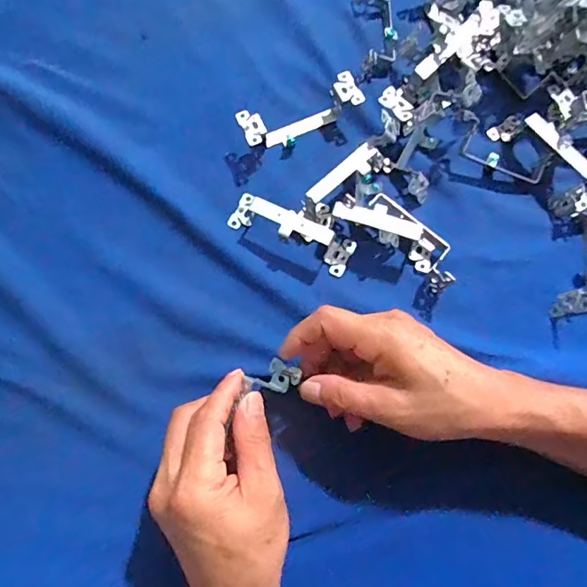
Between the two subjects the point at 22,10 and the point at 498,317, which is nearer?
the point at 498,317

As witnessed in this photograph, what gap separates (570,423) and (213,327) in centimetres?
25.1

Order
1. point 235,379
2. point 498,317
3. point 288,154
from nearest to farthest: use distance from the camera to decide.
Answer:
point 235,379
point 498,317
point 288,154

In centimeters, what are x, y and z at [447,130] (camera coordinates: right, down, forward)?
(13.9, -14.7, 40.6)

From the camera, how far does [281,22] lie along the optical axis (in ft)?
1.443

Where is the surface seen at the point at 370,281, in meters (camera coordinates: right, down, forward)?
(0.063, -0.010, 0.370)

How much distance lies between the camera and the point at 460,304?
363 millimetres

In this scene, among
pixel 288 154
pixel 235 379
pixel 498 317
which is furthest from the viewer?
pixel 288 154

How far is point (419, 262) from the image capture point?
1.210 feet

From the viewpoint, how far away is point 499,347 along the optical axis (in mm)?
350

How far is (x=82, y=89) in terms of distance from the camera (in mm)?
411

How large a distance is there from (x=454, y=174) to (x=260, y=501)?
0.998ft

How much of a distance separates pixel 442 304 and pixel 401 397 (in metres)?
0.119

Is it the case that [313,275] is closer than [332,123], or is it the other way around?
[313,275]

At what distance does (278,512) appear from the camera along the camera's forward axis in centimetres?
26.1

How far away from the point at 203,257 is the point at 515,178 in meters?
0.274

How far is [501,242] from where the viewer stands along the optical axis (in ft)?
1.245

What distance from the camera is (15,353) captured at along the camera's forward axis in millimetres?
352

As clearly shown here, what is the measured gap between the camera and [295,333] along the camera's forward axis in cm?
30.1

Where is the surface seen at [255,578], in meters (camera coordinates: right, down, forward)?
(-0.021, 0.159, 0.252)

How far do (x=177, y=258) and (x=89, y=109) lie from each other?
16.6cm

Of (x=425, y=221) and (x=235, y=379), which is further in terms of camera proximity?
(x=425, y=221)

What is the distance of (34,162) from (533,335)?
0.445 metres
